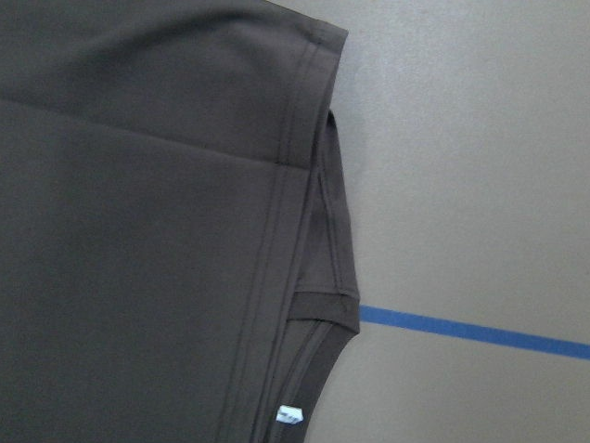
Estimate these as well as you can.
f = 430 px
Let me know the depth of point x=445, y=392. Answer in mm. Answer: 269 mm.
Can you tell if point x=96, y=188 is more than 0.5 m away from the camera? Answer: No.
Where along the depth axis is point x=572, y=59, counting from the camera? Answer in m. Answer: 0.291 m.
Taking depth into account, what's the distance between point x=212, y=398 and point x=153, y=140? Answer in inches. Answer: 6.2 in.
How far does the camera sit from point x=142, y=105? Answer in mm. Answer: 259 mm.
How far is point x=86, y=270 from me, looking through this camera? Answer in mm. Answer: 251 mm.
